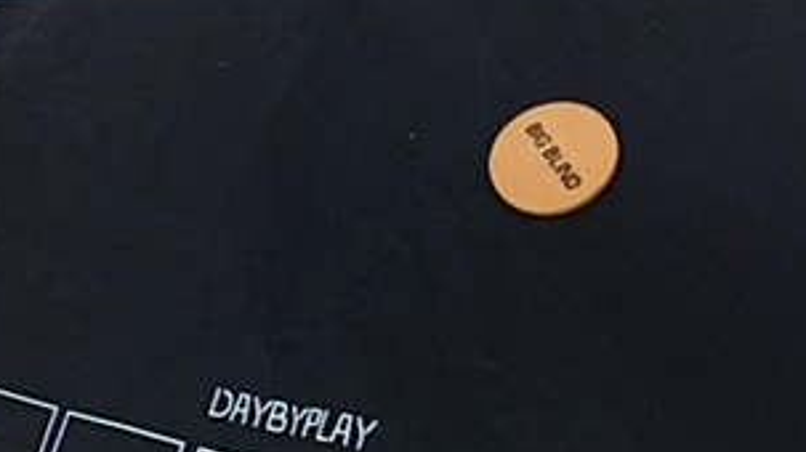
How much jaw opening does the orange BIG BLIND button @ x=554, y=155 require? (Unit: cm) Number only. Answer: 4.8
